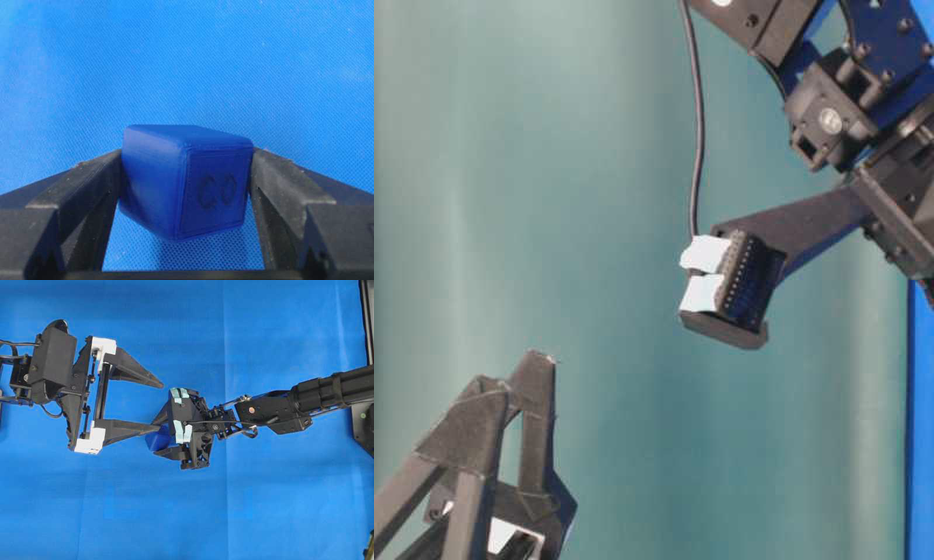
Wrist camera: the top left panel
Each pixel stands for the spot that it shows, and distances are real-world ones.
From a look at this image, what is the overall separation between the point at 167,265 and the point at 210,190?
0.060 meters

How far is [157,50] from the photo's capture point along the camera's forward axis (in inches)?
8.19

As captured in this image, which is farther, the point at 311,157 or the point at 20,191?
the point at 311,157

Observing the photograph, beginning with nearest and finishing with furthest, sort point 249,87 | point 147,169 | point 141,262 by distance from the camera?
1. point 147,169
2. point 141,262
3. point 249,87

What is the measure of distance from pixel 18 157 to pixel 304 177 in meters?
0.146

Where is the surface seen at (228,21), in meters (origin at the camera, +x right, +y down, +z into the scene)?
(0.024, -0.068, 0.211)

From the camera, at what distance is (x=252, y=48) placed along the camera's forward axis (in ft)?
0.674

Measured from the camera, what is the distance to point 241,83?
0.656 ft

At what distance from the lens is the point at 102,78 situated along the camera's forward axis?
205 millimetres

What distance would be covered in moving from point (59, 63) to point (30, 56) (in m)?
0.018

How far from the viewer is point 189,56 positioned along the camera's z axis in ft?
0.676

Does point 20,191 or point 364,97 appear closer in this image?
point 20,191

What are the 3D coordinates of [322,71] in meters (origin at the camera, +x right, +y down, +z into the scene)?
(0.072, -0.039, 0.200)

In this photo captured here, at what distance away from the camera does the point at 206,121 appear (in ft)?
0.638

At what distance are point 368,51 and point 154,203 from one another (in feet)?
0.479

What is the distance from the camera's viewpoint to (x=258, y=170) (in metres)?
0.131

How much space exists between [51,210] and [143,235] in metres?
0.095

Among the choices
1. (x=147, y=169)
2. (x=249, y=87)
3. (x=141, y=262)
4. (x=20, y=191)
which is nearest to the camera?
(x=20, y=191)

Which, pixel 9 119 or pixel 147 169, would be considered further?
pixel 9 119

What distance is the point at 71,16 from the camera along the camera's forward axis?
0.217 m

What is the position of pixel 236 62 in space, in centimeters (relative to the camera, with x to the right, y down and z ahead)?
(2.8, -4.4, 20.3)

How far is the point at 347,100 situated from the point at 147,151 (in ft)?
0.381

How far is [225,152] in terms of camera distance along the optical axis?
0.432 ft
